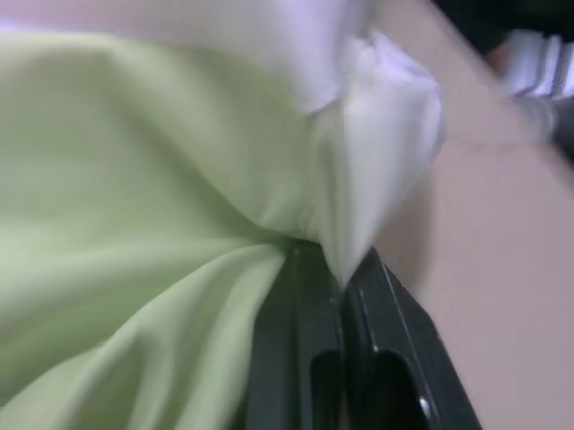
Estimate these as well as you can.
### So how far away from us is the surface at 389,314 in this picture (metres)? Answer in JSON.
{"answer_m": 0.067}

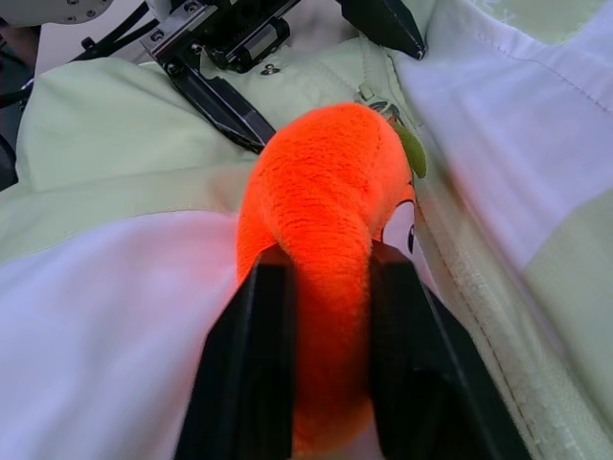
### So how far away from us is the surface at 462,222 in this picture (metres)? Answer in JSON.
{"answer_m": 0.114}

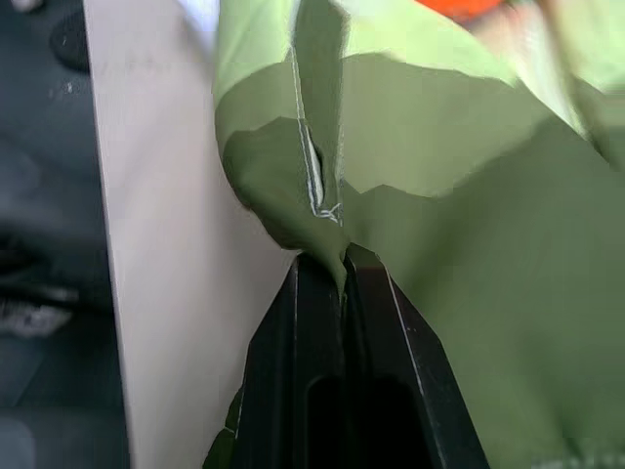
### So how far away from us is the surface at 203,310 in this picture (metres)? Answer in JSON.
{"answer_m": 0.150}

